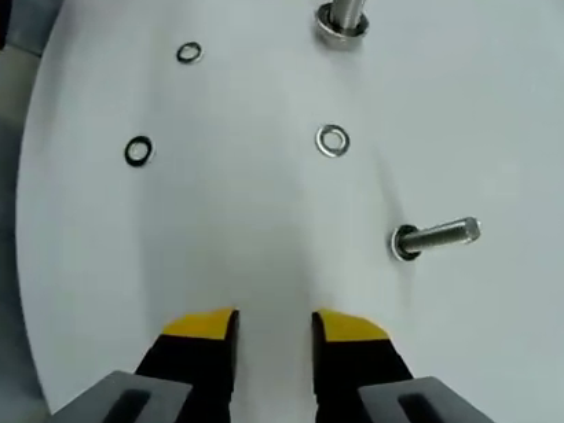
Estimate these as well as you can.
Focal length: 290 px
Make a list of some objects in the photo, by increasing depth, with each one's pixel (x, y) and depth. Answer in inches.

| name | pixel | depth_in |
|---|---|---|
| silver metal bolt | [407, 242] | 5.0 |
| silver metal washer | [332, 140] | 6.1 |
| silver metal washer | [328, 33] | 6.3 |
| silver metal washer | [190, 52] | 6.8 |

